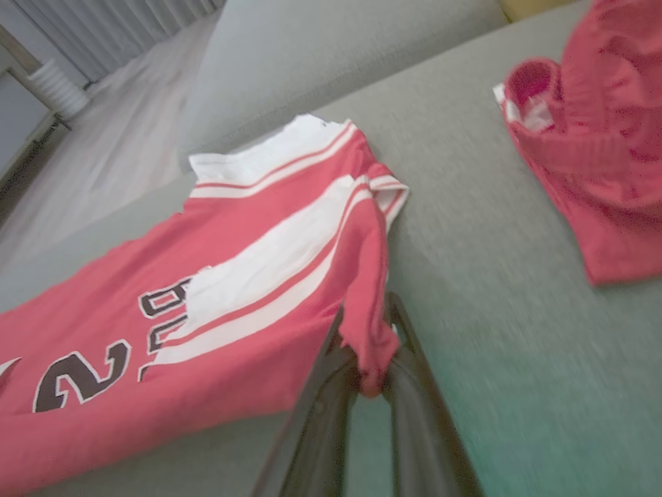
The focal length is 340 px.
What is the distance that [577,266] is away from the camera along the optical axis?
149 millimetres

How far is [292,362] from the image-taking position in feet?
0.506

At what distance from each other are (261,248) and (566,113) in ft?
0.617

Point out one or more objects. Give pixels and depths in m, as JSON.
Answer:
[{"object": "jersey", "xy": [214, 304], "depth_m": 0.216}]

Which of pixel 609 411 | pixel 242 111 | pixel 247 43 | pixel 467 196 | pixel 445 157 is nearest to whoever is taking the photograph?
pixel 609 411

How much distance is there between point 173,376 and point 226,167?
7.77 inches

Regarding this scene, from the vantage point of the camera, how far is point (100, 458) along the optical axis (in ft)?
0.596

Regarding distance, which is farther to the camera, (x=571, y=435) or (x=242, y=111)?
(x=242, y=111)

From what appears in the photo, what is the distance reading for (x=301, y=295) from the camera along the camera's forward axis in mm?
187

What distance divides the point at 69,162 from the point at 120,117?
402 mm

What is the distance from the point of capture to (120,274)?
29.1 cm

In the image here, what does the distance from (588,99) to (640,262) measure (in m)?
0.080

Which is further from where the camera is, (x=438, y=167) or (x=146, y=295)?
(x=146, y=295)

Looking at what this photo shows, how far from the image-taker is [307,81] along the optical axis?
0.505 m

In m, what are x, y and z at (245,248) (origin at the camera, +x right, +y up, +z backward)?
(-0.057, -0.001, -0.239)

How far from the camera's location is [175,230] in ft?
0.955

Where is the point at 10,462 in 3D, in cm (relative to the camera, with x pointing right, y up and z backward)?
(-18.5, -12.3, -19.4)

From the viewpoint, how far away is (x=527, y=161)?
0.189 metres
